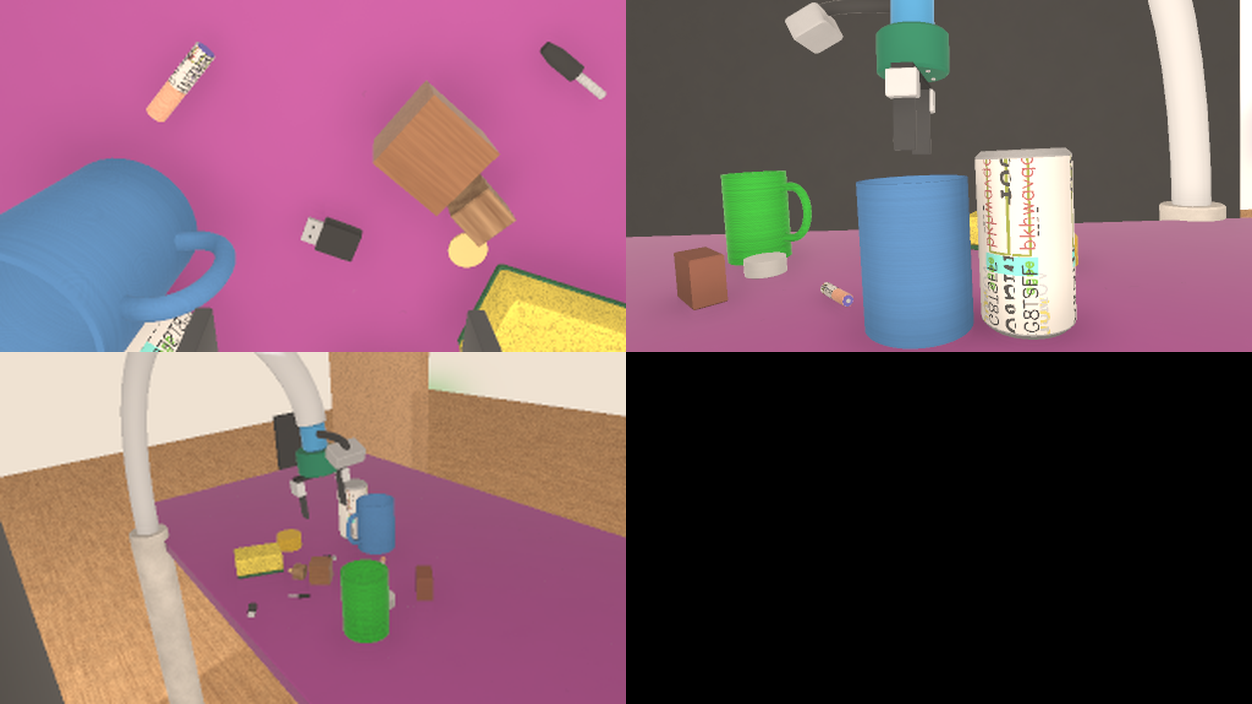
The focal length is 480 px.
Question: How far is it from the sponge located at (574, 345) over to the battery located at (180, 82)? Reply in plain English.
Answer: Between the sponge located at (574, 345) and the battery located at (180, 82), the distance is 23.8 cm.

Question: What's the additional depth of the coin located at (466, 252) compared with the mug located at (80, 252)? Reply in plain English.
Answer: The range offset of the coin located at (466, 252) beyond the mug located at (80, 252) is 7.0 cm.

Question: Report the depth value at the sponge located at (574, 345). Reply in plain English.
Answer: The camera depth at the sponge located at (574, 345) is 23.2 cm.

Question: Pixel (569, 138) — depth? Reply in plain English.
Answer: The camera sees pixel (569, 138) at a depth of 23.9 cm.

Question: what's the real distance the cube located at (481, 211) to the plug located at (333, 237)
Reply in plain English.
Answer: The estimated distance from the plug located at (333, 237) to the cube located at (481, 211) is 7.9 cm.

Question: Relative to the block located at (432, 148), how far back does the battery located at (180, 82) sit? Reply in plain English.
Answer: How much farther the battery located at (180, 82) is than the block located at (432, 148) from the camera: 3.5 cm.

